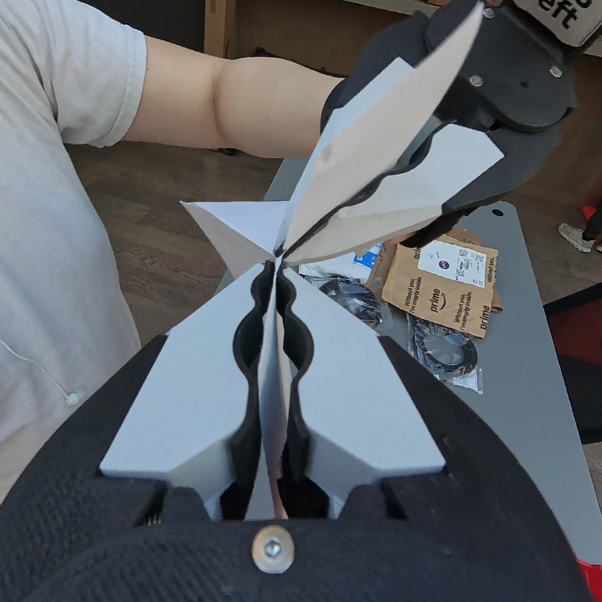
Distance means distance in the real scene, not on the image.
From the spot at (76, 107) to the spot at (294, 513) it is 0.398 m.
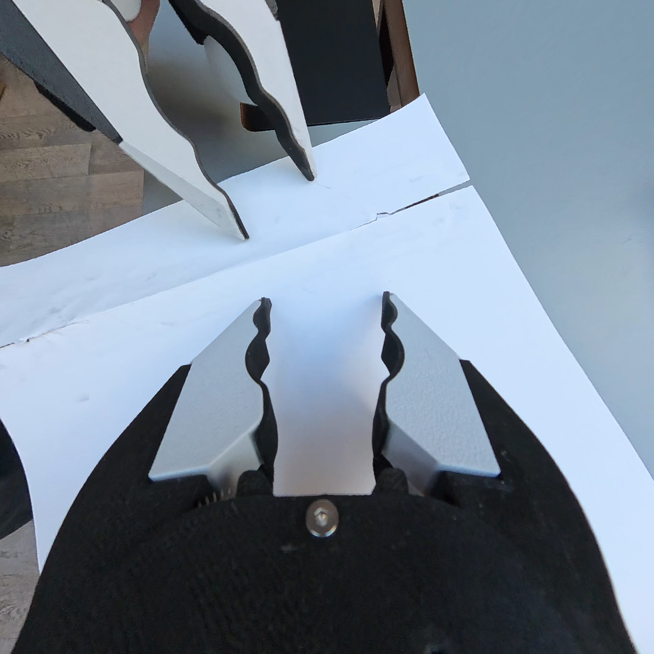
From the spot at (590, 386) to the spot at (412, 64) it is 0.222 m.
